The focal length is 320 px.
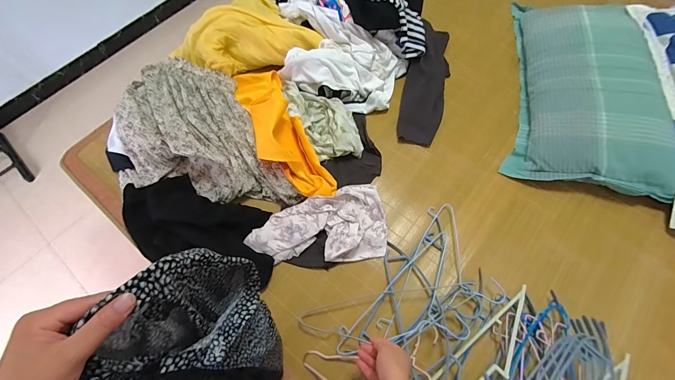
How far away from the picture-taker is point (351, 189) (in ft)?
2.692

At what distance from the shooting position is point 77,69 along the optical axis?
1611 millimetres

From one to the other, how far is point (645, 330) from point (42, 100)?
241.6cm

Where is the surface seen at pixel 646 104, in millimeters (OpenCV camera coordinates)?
(773, -214, 794)

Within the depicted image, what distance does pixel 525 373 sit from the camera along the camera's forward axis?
25.37 inches

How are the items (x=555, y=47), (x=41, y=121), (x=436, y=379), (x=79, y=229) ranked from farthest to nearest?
(x=41, y=121) > (x=79, y=229) > (x=555, y=47) > (x=436, y=379)

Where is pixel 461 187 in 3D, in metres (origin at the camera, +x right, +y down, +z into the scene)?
(0.335, -0.006, 0.860)

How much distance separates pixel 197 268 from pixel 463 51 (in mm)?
1040

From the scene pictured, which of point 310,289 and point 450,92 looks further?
point 450,92

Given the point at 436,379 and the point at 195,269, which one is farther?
the point at 436,379

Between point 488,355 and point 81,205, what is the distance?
1.662 metres

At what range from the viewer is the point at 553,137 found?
32.68 inches

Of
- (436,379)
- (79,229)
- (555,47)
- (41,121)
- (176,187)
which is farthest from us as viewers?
(41,121)

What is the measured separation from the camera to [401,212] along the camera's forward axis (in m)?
0.824

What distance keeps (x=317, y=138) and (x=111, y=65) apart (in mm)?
1505

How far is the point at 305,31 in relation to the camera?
948 millimetres

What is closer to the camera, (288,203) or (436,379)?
(436,379)

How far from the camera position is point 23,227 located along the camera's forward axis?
4.403 feet

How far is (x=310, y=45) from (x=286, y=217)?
1.770 feet

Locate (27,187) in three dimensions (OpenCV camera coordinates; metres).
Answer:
(-1.377, -0.011, 1.408)

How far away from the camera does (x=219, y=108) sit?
85.5 centimetres

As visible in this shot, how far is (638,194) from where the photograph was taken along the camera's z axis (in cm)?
80.7

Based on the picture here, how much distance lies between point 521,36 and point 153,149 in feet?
3.828
